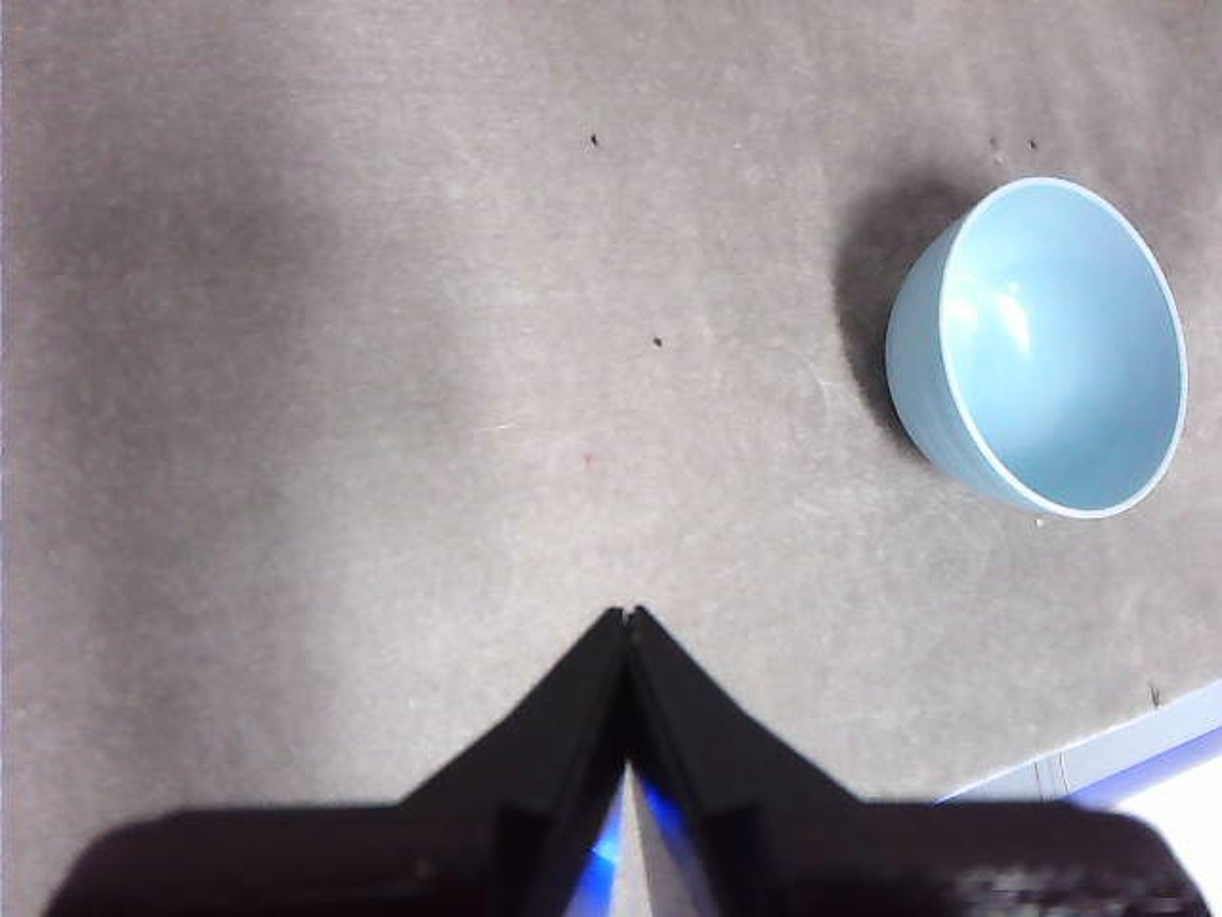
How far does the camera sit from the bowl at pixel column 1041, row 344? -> 361 millimeters.
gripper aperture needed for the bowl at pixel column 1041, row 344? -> 114 millimeters.
